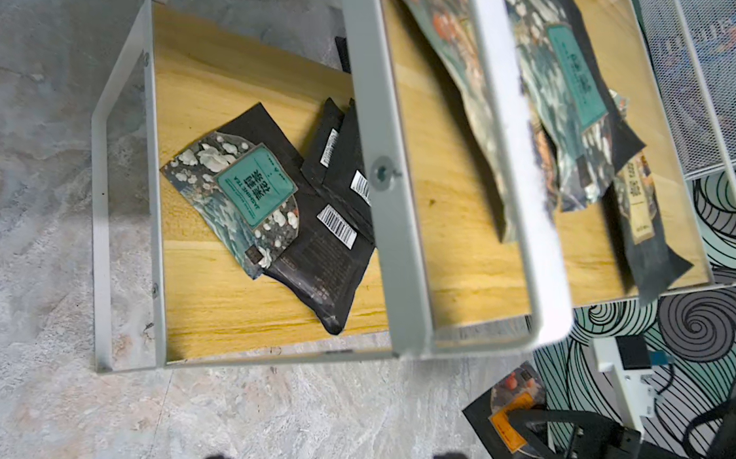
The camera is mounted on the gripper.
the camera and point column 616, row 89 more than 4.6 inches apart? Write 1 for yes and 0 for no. 1
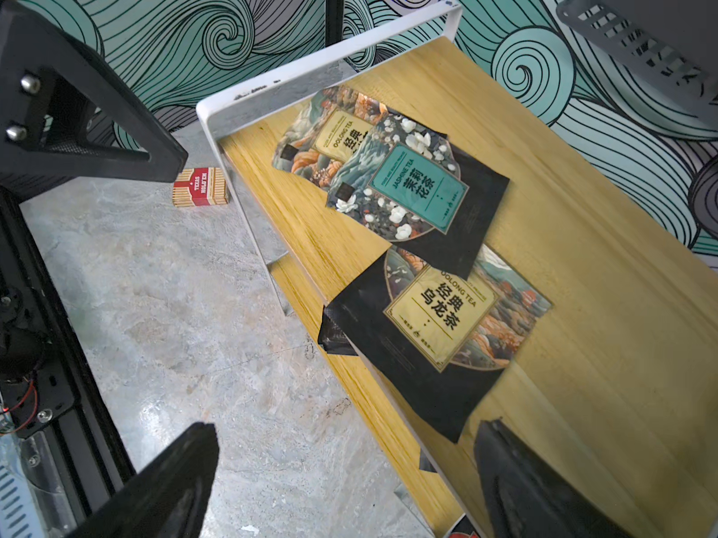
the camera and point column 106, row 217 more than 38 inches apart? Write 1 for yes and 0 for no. 0
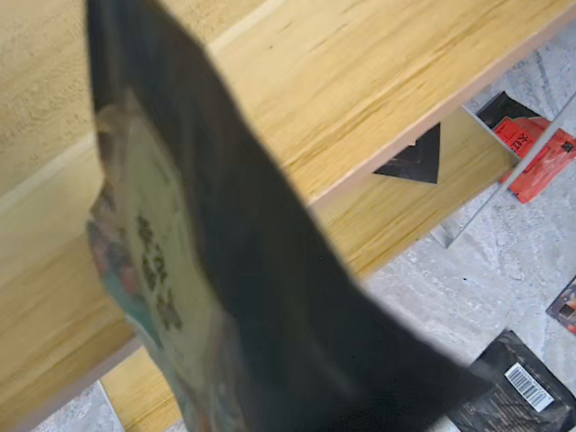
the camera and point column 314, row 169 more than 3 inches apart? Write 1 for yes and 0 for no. 1
